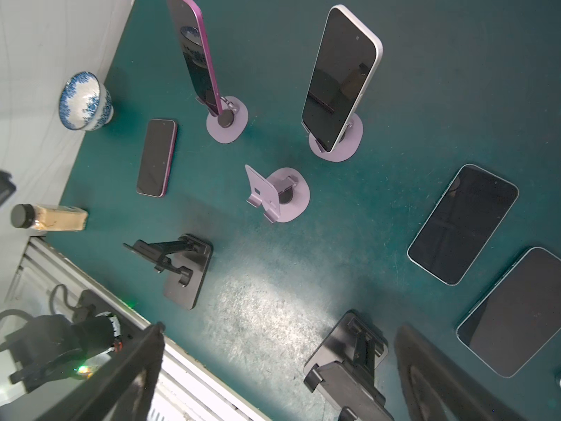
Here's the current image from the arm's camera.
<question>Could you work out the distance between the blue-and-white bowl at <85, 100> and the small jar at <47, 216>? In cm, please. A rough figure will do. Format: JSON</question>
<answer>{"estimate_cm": 25}</answer>
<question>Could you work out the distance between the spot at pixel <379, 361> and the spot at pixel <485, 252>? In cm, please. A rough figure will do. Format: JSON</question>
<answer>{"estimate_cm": 20}</answer>
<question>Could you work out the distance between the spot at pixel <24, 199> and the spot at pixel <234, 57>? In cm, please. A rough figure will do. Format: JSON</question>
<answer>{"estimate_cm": 56}</answer>
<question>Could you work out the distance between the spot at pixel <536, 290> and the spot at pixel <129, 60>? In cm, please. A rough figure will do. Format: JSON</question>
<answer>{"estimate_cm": 83}</answer>
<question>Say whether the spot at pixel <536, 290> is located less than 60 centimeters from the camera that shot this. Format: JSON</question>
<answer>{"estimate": true}</answer>
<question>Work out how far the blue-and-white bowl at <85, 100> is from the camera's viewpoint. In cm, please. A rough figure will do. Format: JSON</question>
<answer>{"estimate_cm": 51}</answer>
